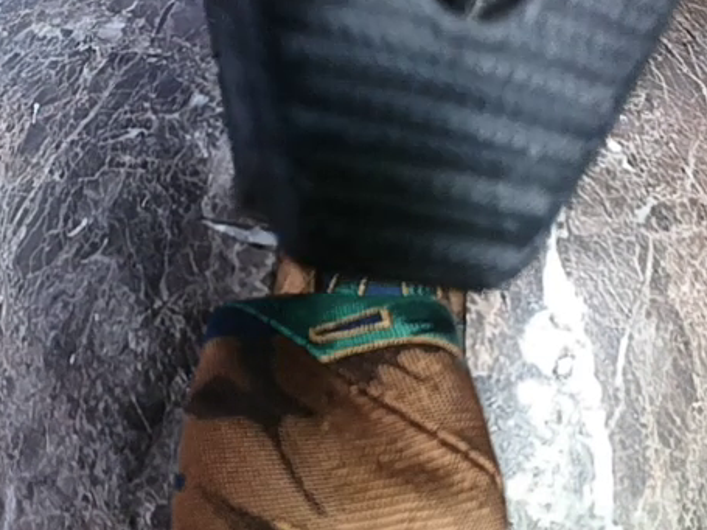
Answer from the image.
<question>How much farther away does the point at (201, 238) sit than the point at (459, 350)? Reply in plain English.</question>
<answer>It's 6.3 cm farther away.</answer>
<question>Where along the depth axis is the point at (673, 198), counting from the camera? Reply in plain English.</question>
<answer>About 13.5 cm from the camera.</answer>
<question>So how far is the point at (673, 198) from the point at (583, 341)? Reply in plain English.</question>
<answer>~5.6 cm</answer>
